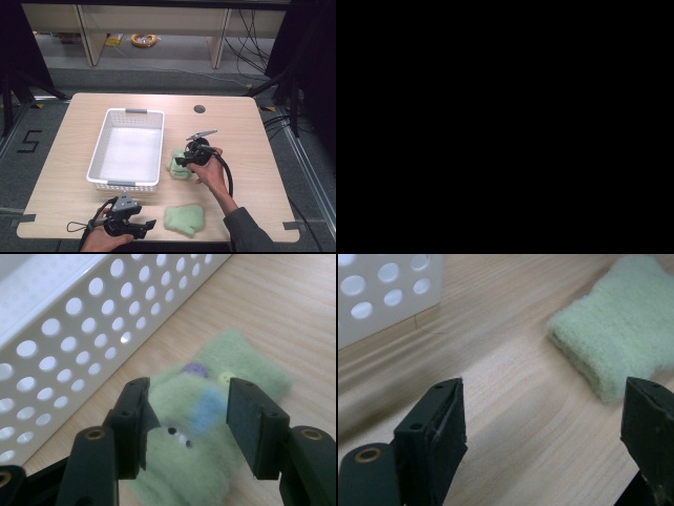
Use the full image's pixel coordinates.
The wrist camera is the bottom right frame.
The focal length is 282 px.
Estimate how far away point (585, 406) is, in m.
0.15
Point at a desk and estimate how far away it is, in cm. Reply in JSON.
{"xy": [519, 396], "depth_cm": 14.6}
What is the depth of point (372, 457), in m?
0.06
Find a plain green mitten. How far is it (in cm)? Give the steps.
Position in the image: (630, 338)
Endpoints: (596, 282), (667, 370)
Span in the image = √((667 − 596)² + (370 − 282)²) = 113 px
Actual span ≈ 7.3 cm
Depth = focal length × actual span ÷ span in the image = 282 × 7.3 ÷ 113 = 18.2 cm
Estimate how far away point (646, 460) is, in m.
0.08
